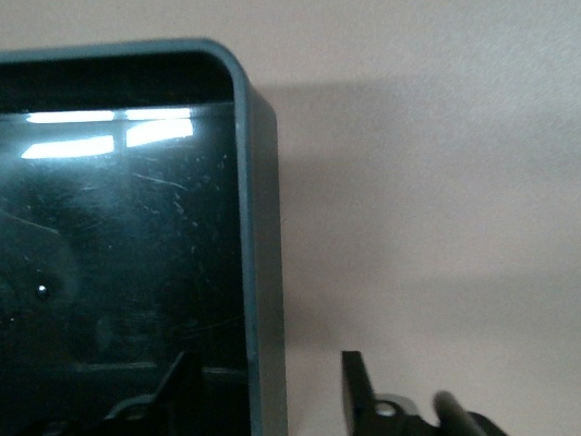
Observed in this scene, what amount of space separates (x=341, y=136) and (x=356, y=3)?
66mm

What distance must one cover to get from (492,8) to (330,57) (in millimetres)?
80

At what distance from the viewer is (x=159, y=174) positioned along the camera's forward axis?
0.773 ft

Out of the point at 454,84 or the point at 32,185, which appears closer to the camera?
the point at 454,84

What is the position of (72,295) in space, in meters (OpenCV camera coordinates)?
(-0.133, 0.048, 0.259)

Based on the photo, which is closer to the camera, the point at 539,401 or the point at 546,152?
the point at 546,152

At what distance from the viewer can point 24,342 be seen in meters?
0.270

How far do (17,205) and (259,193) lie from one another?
188 millimetres

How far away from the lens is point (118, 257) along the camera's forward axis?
0.249m

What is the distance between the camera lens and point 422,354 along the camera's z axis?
0.238 m

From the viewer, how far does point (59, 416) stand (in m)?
0.243

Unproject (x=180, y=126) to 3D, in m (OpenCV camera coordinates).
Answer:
(-0.060, -0.049, 0.229)

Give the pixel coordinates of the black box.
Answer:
(262, 258)

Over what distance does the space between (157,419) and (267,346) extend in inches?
1.96

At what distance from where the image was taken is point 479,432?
3.94 inches

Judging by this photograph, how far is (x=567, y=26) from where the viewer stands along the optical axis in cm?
19.6

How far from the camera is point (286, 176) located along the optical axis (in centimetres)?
23.0
